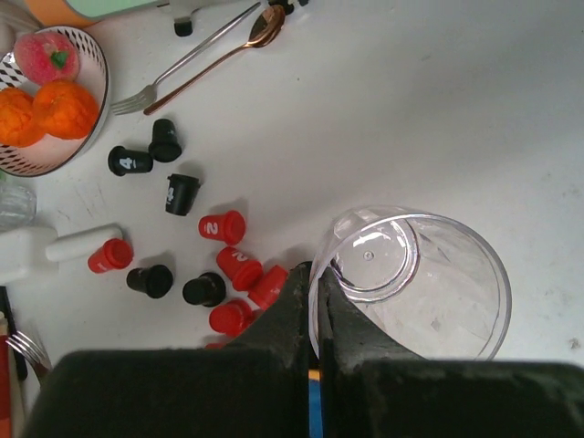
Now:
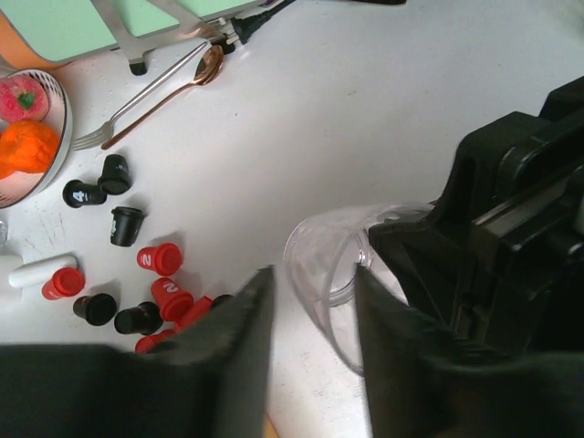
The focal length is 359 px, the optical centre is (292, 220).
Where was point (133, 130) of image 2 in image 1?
[180, 95]
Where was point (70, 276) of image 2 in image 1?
[121, 248]
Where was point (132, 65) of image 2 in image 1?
[177, 24]
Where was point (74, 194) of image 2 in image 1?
[121, 161]
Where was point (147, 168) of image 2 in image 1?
[199, 134]
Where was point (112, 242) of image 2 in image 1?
[168, 210]
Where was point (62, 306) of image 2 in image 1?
[111, 279]
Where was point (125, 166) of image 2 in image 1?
[175, 131]
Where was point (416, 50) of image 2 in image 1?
[493, 15]
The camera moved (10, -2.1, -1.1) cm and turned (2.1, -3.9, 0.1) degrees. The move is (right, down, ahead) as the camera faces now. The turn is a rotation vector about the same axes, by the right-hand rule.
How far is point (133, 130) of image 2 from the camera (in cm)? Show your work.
Same point in image 1: (180, 95)
Lens distortion: small
With the camera's turn undone = (180, 95) rotated by (-2.1, 3.9, -0.1) degrees = (207, 112)
Shift in x = 207 − 133 = 74 px
Pixels from centre = 207 − 292 = -85 px
Depth = (focal length × move right − pixels from centre × move ahead) / shift = (359 × 10 − (-85) × (-1.1)) / 74 = (3590 − 93.5) / 74 = 3496.5 / 74 = 47.2 cm
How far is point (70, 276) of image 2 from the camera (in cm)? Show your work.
Same point in image 1: (121, 248)
Lens distortion: small
With the camera's turn undone = (121, 248) rotated by (-2.1, 3.9, -0.1) degrees = (150, 261)
Shift in x = 150 − 70 = 80 px
Pixels from centre = 150 − 292 = -142 px
Depth = (focal length × move right − pixels from centre × move ahead) / shift = (359 × 10 − (-142) × (-1.1)) / 80 = (3590 − 156.2) / 80 = 3433.8 / 80 = 42.9 cm
